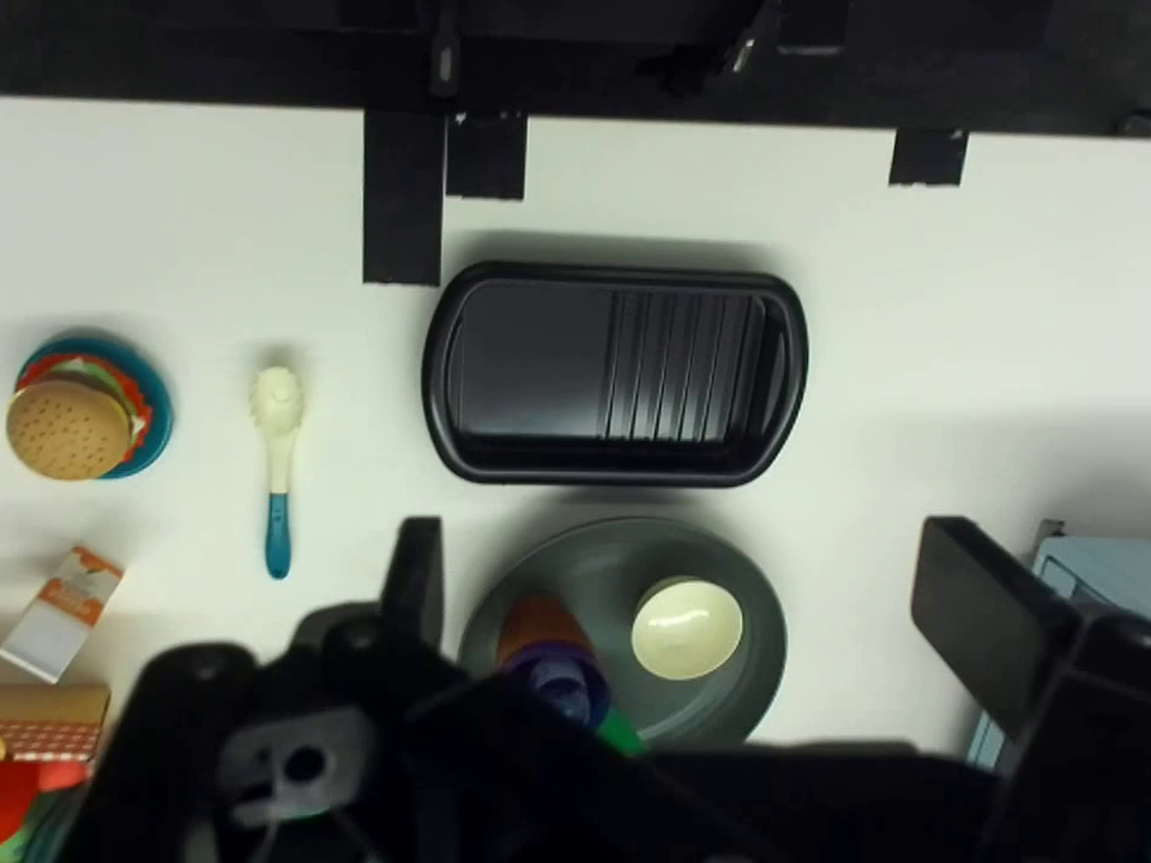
To put the black baking tray at x=616, y=375 at the grey plate at x=601, y=565, which way in the frame must it move? Answer with up or down. Down
width of the black baking tray at x=616, y=375 more than 10 centimetres? Yes or no? Yes
